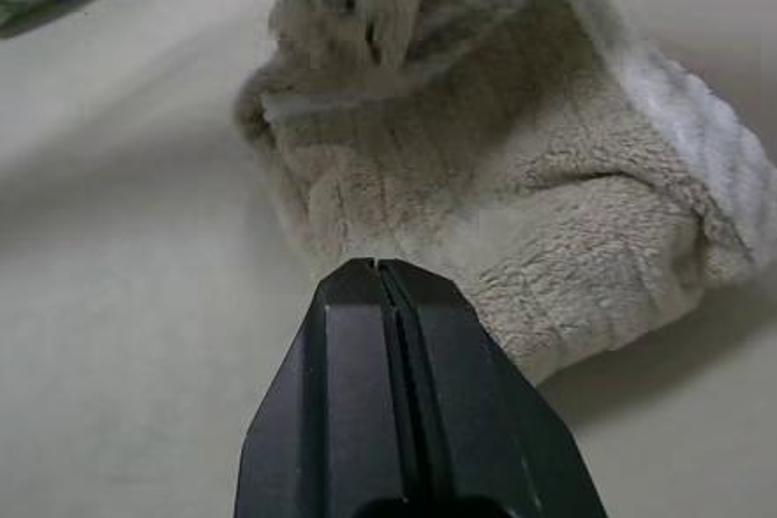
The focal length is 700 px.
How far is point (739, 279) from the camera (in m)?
0.149
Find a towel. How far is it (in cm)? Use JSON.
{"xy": [492, 134], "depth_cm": 18.9}
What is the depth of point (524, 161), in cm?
17.6
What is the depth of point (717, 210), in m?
0.144
